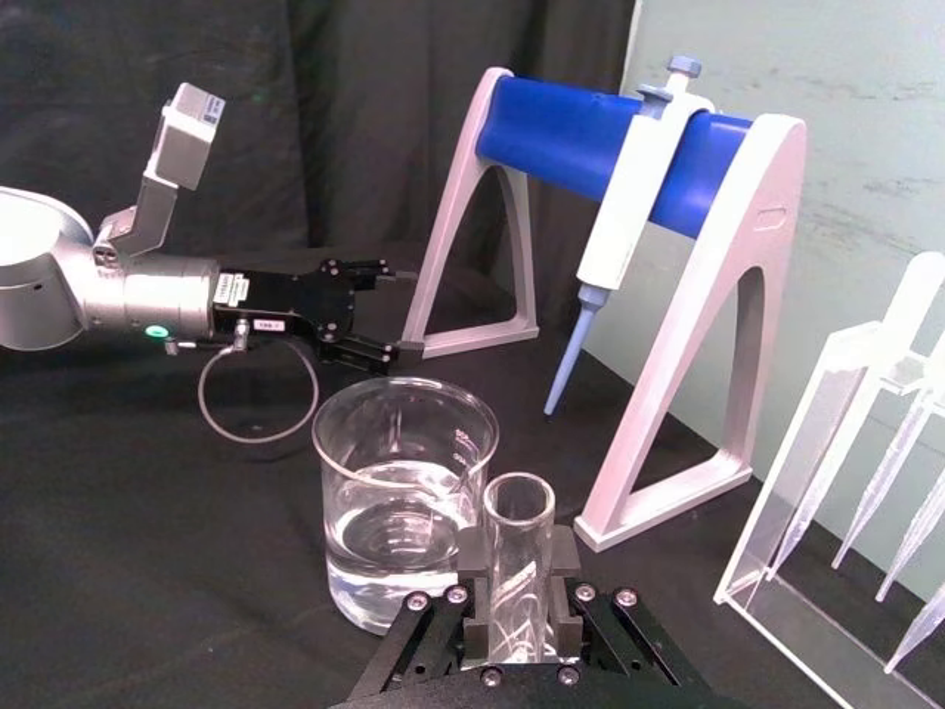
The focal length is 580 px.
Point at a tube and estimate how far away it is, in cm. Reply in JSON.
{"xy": [520, 498], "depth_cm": 14.3}
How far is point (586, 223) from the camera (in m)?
1.006
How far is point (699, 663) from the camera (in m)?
0.327
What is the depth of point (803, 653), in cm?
33.3
